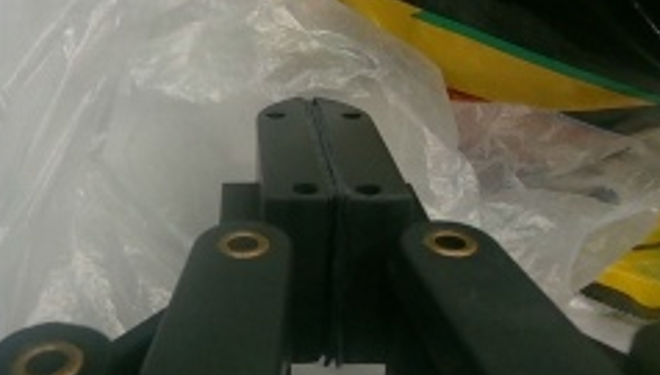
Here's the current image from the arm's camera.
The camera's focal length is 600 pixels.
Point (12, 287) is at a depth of 12.3 cm.
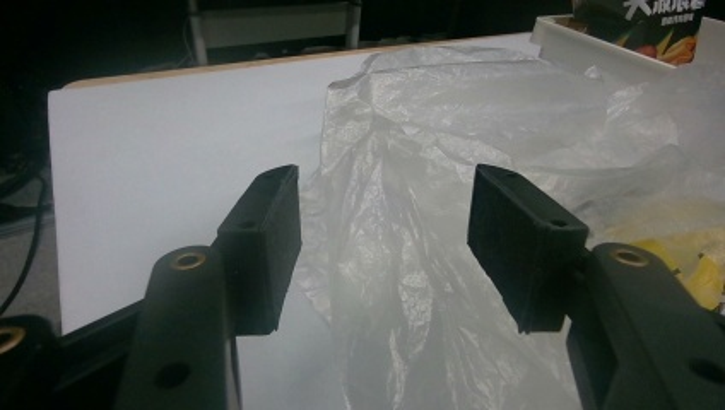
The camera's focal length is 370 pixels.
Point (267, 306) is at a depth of 7.7 cm.
